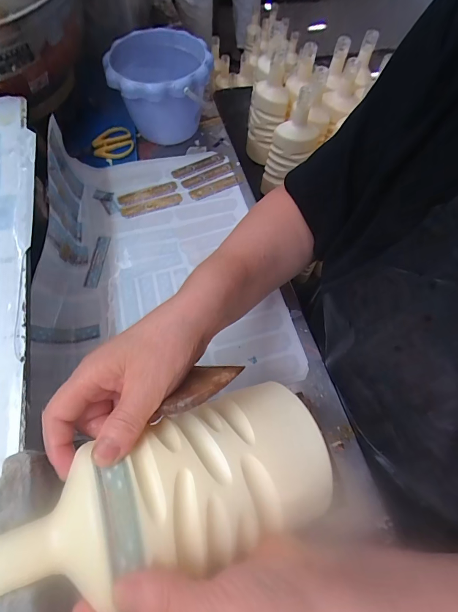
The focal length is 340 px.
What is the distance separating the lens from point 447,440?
9.57 inches

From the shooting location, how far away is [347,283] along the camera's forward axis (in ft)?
0.980

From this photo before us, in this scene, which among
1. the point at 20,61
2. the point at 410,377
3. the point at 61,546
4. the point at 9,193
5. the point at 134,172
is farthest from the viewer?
the point at 134,172

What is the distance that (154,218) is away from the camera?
0.503 meters

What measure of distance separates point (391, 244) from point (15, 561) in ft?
1.028

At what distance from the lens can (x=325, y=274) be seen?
1.107 ft

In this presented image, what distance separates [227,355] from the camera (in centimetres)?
41.0

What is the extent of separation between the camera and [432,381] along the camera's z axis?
0.246 meters

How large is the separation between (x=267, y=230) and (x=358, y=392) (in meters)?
0.172

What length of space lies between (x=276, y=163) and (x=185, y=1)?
1.800 metres

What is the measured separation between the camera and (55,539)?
0.196m

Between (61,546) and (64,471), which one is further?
(64,471)

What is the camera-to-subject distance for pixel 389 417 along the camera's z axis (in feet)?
0.919

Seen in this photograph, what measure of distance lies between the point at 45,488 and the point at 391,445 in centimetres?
26.5

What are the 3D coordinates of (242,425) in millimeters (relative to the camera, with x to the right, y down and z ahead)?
(10, 88, 249)

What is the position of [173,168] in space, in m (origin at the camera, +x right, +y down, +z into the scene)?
(-0.091, -0.226, 0.555)

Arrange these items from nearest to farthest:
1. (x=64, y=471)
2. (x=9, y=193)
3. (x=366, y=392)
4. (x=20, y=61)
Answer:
(x=64, y=471) < (x=366, y=392) < (x=9, y=193) < (x=20, y=61)

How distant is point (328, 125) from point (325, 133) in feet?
0.061

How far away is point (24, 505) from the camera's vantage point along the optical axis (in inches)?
7.96

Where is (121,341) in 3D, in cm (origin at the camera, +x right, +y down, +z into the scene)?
(-7.5, 2.5, 23.4)

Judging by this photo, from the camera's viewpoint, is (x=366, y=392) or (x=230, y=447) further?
(x=366, y=392)

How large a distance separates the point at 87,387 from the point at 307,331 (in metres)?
0.283
